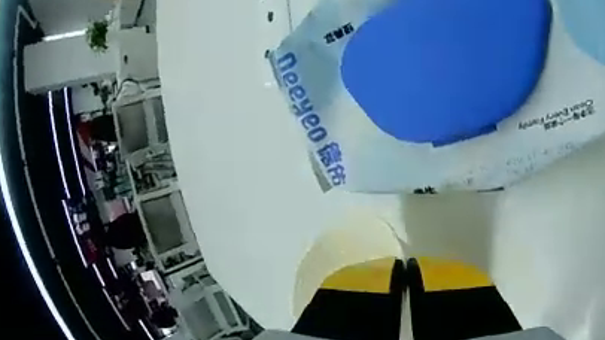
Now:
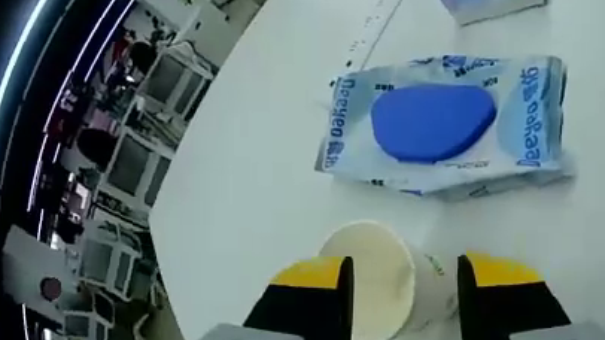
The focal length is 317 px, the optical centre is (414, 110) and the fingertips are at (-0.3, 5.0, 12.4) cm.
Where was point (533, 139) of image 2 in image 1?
out of view
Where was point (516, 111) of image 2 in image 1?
out of view
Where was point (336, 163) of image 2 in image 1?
[344, 175]
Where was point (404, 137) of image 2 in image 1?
[423, 105]
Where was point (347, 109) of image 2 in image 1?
[310, 97]
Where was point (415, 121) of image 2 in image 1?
[423, 67]
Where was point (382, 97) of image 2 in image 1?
[347, 49]
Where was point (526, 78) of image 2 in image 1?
out of view
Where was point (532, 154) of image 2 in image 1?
out of view
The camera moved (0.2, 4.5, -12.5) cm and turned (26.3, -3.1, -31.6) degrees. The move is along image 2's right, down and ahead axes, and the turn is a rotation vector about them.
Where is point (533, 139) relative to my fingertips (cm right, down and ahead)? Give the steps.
Same point in image 1: out of view, so can't triangulate
Depth by eye ≈ 20.9 cm
Right of the camera ≈ 8.3 cm
Down from the camera ≈ 2.0 cm
From the fingertips = (right, down, depth) − fingertips = (8.3, 2.0, 20.9) − (-0.3, 5.0, 12.4) = (8.6, -3.0, 8.5) cm
Between the fingers? no
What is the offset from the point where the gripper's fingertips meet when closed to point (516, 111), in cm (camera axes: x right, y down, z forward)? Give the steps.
Same point in image 1: out of view, so can't triangulate
Depth by eye ≈ 23.6 cm
Right of the camera ≈ 7.9 cm
Down from the camera ≈ 0.1 cm
From the fingertips = (right, down, depth) − fingertips = (7.9, 0.1, 23.6) − (-0.3, 5.0, 12.4) = (8.2, -4.9, 11.2) cm
Between the fingers? no
